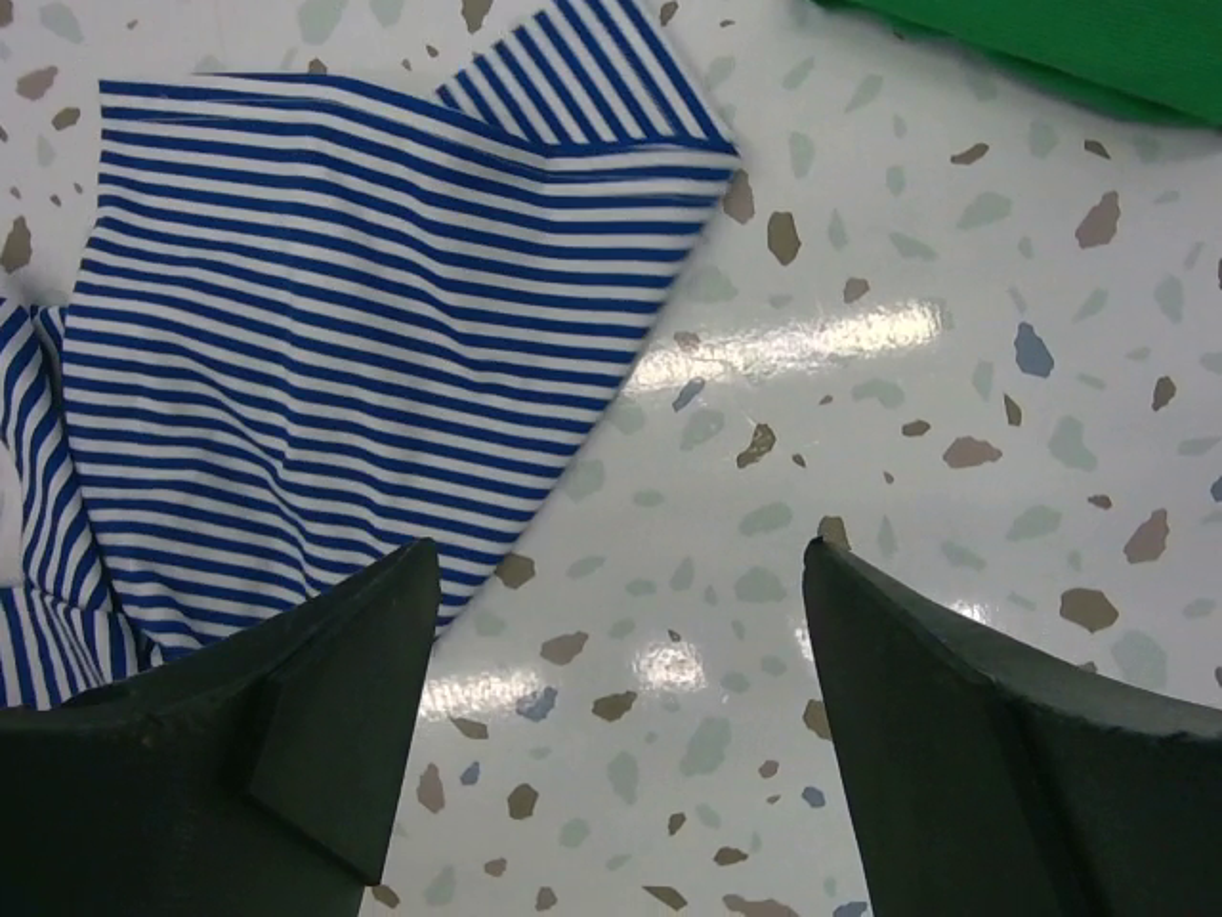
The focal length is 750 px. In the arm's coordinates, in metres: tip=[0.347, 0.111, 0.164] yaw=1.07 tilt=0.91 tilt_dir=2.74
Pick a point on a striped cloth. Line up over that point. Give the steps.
Striped cloth: pixel (363, 306)
Spot straight below the gripper: (674, 525)
Error right in the picture ≈ -0.121 m
Error up in the picture ≈ 0.086 m
Picture right, in the arm's axes = (cos(yaw), sin(yaw)) = (cos(1.07), sin(1.07)) = (0.480, 0.877)
Picture up, in the arm's axes = (-sin(yaw), cos(yaw)) = (-0.877, 0.480)
Move = error right · picture right + error up · picture up = -0.121 · (0.480, 0.877) + 0.086 · (-0.877, 0.480) = (-0.134, -0.065) m
New position = tip + move = (0.347, 0.111) + (-0.134, -0.065) = (0.213, 0.046) m
Length of the move = √((-0.134)² + (-0.065)²) = 0.149 m
Lined up to begin with (within 0.02 m)? 0.149 ≥ 0.02, so no
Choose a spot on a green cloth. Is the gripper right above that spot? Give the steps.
Green cloth: pixel (1131, 58)
Spot straight below the gripper: (674, 525)
Error right in the picture ≈ 0.152 m
Error up in the picture ≈ 0.153 m
Picture right, in the arm's axes = (cos(yaw), sin(yaw)) = (cos(1.07), sin(1.07)) = (0.480, 0.877)
Picture up, in the arm's axes = (-sin(yaw), cos(yaw)) = (-0.877, 0.480)
Move = error right · picture right + error up · picture up = 0.152 · (0.480, 0.877) + 0.153 · (-0.877, 0.480) = (-0.061, 0.207) m
New position = tip + move = (0.347, 0.111) + (-0.061, 0.207) = (0.286, 0.318) m
Length of the move = √((-0.061)² + 0.207²) = 0.216 m
Lined up (within 0.02 m)? 0.216 ≥ 0.02, so no
